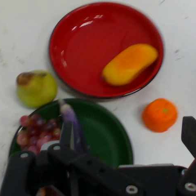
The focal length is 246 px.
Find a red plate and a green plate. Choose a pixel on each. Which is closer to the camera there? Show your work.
Red plate: pixel (79, 49), depth ≈ 54.5 cm
Green plate: pixel (111, 130), depth ≈ 46.6 cm
Compare the depths: 46.6 < 54.5
Answer: green plate
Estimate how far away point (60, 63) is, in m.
0.526
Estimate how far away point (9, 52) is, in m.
0.561
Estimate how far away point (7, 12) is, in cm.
60.7
